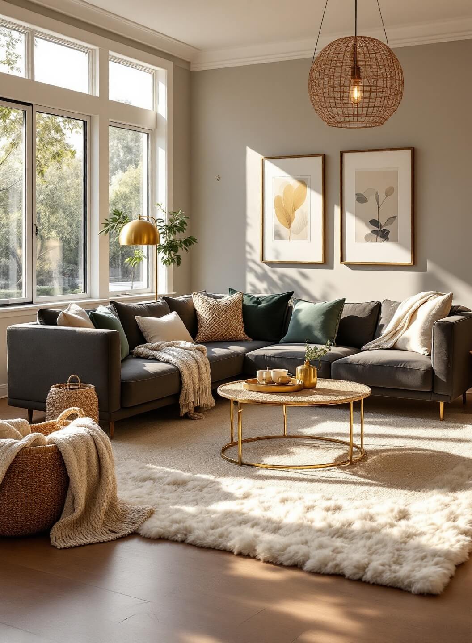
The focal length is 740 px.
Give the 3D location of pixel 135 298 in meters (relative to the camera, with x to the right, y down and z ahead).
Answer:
(-1.02, -0.23, 7.48)

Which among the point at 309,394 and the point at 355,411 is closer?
the point at 309,394

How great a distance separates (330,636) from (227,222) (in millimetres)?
6074

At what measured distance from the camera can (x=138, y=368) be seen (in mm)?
5074

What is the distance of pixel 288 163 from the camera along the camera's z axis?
7.56 meters

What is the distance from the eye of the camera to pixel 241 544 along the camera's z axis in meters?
2.99

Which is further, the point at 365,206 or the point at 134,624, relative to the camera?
the point at 365,206

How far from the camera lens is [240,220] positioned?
795 centimetres

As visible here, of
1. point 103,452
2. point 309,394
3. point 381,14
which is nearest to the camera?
point 103,452

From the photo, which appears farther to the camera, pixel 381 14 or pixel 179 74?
pixel 179 74

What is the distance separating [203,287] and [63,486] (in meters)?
5.20

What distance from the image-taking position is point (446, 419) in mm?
5363

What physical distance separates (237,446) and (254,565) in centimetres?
166

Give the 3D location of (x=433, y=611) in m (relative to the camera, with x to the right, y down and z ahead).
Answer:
(0.66, 0.97, 2.48)

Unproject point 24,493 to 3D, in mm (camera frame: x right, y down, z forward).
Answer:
(-885, 718, 3090)

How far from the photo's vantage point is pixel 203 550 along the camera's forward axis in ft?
9.95

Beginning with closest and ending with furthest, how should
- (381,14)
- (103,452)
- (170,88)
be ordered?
(103,452) → (381,14) → (170,88)

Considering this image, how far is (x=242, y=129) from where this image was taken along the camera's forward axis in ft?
25.7

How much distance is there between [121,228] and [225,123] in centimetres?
185

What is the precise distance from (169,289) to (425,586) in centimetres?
563

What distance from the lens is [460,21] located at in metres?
6.65

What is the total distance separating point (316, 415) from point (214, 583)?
287 centimetres

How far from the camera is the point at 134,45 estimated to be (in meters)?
7.25
